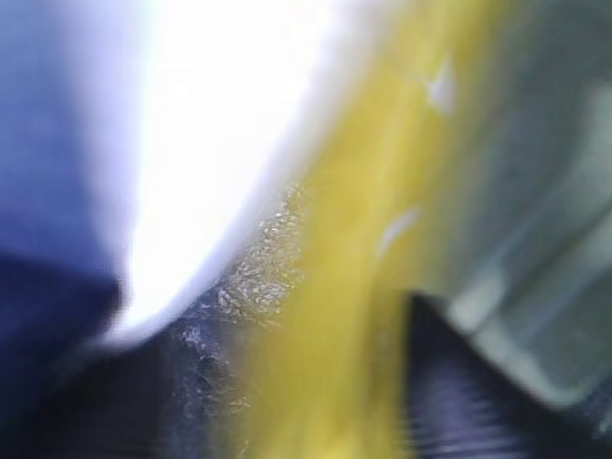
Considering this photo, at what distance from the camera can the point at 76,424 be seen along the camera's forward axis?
7.8 centimetres

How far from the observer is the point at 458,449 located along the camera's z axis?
74 mm

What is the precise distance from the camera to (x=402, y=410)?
85 mm

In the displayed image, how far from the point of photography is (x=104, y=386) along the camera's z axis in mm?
87

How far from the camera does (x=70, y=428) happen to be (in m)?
0.08

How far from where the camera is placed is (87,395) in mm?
84

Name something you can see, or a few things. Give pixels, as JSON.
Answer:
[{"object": "pale green lunch box", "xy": [573, 217]}]

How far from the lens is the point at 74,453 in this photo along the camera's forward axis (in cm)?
7.2

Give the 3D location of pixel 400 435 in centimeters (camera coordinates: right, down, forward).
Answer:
(1.2, 2.7, 8.5)

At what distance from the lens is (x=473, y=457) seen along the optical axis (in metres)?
0.07
